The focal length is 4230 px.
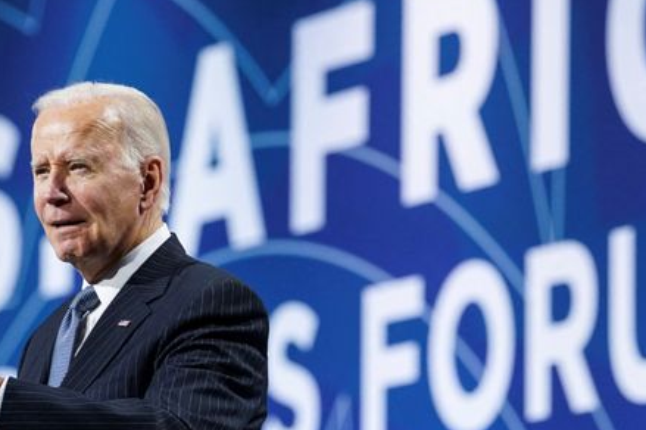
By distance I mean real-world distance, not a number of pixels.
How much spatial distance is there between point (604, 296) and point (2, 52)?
11.1 feet

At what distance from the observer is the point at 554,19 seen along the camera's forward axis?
843cm

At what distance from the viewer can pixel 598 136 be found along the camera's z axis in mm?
8180

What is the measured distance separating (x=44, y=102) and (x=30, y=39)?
17.0ft

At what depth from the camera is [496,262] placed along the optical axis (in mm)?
8406

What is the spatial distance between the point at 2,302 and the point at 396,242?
6.08 ft

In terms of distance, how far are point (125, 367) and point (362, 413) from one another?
362 cm

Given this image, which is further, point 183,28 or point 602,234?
point 183,28

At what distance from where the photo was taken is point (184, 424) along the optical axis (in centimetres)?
496

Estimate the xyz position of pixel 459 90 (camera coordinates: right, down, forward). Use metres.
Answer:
(0.28, -0.26, 8.76)

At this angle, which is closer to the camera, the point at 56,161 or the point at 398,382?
the point at 56,161

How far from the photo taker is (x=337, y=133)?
920 centimetres

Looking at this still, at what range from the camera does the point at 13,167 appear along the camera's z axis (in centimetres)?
1063

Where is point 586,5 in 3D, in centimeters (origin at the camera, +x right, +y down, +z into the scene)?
(52, -41, 833)

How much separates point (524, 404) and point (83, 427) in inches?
138

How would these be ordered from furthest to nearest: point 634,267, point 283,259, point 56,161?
point 283,259
point 634,267
point 56,161

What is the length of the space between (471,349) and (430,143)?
55 centimetres

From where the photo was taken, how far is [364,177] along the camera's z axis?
9070mm

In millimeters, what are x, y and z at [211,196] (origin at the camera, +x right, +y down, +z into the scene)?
(-256, -42, 9711)

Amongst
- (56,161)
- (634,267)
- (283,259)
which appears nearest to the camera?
(56,161)

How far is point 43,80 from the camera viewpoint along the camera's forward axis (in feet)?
35.1

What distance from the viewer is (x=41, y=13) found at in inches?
428
